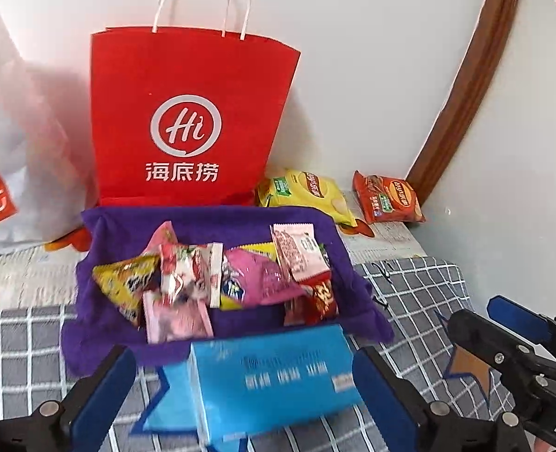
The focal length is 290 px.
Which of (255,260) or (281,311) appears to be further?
(281,311)

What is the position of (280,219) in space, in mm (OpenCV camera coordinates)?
(4, -9, 449)

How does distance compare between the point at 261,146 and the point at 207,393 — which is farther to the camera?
the point at 261,146

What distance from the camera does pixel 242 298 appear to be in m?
0.29

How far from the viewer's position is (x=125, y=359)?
0.09 meters

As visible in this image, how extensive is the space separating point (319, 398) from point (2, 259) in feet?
1.43

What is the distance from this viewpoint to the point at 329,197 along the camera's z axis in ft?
1.70

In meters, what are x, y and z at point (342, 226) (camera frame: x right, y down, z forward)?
(0.121, -0.001, 0.530)

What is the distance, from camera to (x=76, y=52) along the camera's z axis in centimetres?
26.1

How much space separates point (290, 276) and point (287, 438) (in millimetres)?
176

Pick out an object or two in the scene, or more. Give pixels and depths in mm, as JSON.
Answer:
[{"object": "red paper bag", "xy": [189, 118], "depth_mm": 309}, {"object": "blue box", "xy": [277, 379], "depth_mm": 214}, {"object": "orange chip bag", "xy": [388, 198], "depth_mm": 596}, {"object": "purple cloth tray", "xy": [360, 293], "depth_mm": 357}, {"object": "yellow chip bag", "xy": [308, 193], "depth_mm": 497}]

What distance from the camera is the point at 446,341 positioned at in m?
0.38

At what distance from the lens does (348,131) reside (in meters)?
0.54

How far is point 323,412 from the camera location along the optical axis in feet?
0.68

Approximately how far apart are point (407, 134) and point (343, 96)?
0.21 m

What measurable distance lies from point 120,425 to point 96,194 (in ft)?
1.04

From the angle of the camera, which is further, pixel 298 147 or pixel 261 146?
pixel 298 147

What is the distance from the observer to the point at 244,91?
308mm
